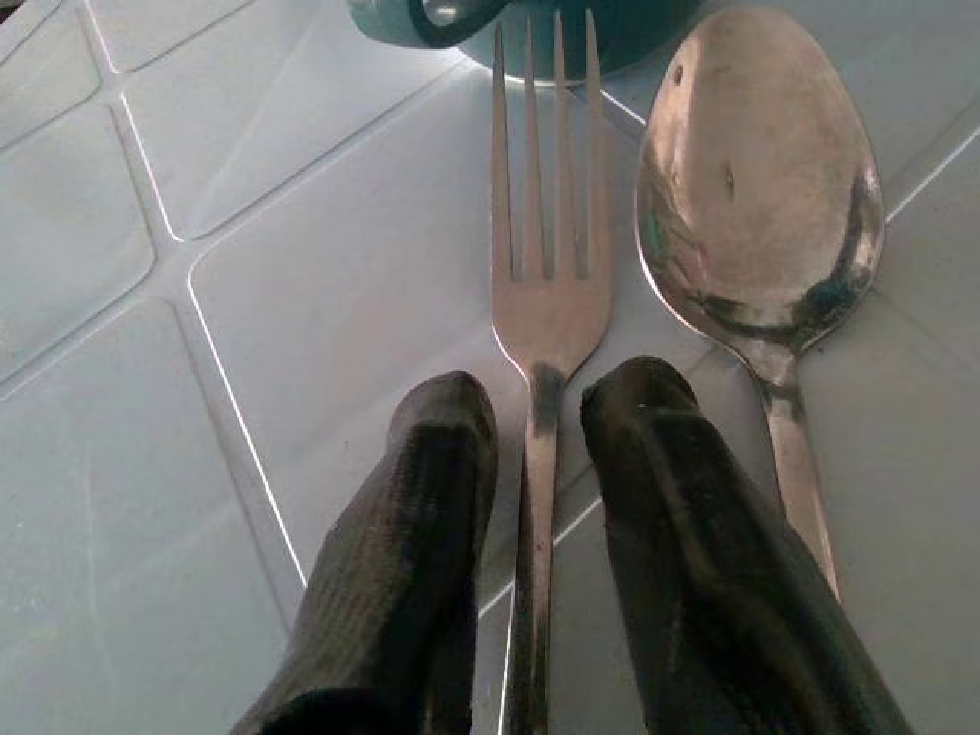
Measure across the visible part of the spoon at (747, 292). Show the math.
Actual size: about 3.4 cm
Endpoints: (648, 280), (851, 306)
Size in pixels = sqrt((851 - 648)^2 + (306 - 280)^2) = 205 px
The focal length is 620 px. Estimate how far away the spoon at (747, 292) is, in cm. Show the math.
Distance from the camera = focal length * actual size / size in pixels = 620 * 3.4 / 205 = 10.3 cm
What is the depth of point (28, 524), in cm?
11.5
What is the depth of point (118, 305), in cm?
13.6
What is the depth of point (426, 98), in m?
0.143
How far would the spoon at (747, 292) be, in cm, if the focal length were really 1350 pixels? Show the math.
Distance from the camera = focal length * actual size / size in pixels = 1350 * 3.4 / 205 = 22.4 cm
